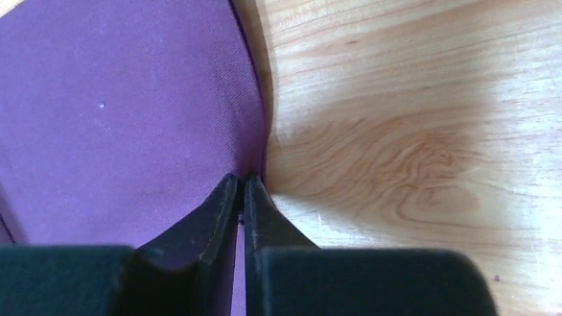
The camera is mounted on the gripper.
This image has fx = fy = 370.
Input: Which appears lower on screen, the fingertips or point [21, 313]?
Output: Point [21, 313].
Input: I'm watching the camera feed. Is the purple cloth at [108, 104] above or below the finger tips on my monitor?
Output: Above.
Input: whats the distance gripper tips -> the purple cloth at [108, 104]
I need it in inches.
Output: ~3.0 inches.
